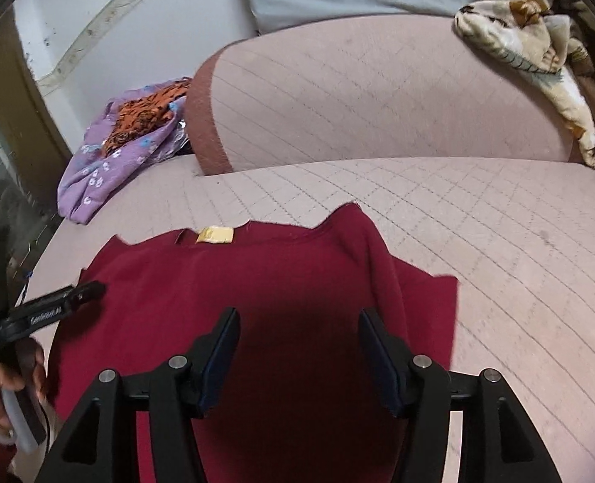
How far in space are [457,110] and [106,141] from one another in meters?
0.767

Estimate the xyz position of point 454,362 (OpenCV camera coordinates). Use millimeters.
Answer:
(108, 83, 137)

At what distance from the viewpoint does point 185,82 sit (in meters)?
0.532

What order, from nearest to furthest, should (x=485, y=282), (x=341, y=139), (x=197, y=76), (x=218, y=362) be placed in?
(x=218, y=362) → (x=485, y=282) → (x=341, y=139) → (x=197, y=76)

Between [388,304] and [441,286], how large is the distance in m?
0.041

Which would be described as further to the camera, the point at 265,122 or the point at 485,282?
the point at 265,122

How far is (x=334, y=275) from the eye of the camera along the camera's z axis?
178 millimetres

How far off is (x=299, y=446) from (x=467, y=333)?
0.136 metres

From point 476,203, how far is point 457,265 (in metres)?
0.092

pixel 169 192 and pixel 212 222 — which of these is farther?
pixel 169 192

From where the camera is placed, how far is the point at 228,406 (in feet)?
0.419

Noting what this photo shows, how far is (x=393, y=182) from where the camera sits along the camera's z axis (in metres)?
0.279

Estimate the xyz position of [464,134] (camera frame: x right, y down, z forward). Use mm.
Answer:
(238, -153, 284)

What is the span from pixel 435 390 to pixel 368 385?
0.241 ft

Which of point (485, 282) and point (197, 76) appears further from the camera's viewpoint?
point (197, 76)

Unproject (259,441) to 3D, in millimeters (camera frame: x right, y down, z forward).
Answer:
(-22, 114, 111)

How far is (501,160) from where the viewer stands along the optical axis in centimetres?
27.1

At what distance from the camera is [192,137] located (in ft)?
1.357

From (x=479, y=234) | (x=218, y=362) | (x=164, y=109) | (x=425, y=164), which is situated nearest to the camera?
(x=218, y=362)

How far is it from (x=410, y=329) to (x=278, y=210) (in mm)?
199

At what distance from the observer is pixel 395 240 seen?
219 mm

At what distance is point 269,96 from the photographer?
1.090ft

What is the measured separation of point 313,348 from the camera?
0.482 ft
